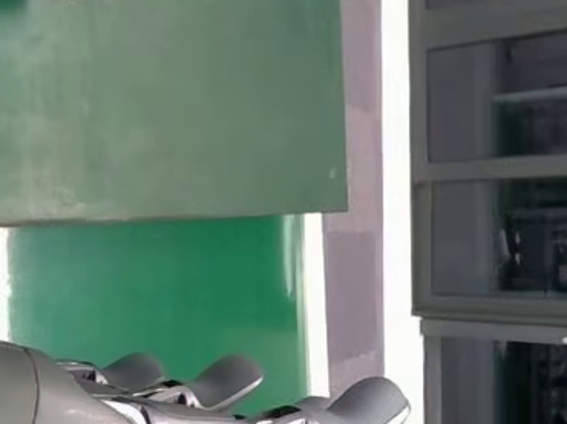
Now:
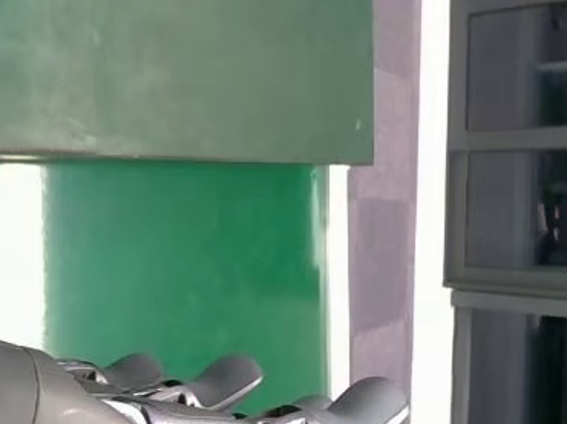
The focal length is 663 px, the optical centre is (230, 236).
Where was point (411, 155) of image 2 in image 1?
[376, 186]
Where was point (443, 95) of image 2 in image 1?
[405, 127]
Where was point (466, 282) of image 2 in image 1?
[434, 310]
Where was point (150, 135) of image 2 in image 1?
[137, 197]
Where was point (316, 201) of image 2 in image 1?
[290, 242]
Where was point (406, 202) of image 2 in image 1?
[374, 234]
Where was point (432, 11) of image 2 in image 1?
[391, 46]
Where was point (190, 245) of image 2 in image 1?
[174, 298]
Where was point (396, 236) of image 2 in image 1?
[364, 266]
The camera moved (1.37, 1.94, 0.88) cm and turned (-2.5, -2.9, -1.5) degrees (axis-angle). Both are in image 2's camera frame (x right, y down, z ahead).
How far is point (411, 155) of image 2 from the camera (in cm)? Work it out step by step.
Same point in image 1: (376, 186)
Lens distortion: small
Corrected for the turn = (376, 186) rotated by (2.5, 2.9, 1.5) degrees = (414, 160)
Shift in y = 160 - 155 = 5 px, too small to triangulate
Depth: about 259.5 cm
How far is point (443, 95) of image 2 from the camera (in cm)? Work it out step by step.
Same point in image 1: (405, 127)
Lens distortion: small
Corrected for the turn = (405, 127) rotated by (2.5, 2.9, 1.5) degrees = (446, 100)
Shift in y = 100 - 95 = 5 px, too small to triangulate
Depth: about 265.1 cm
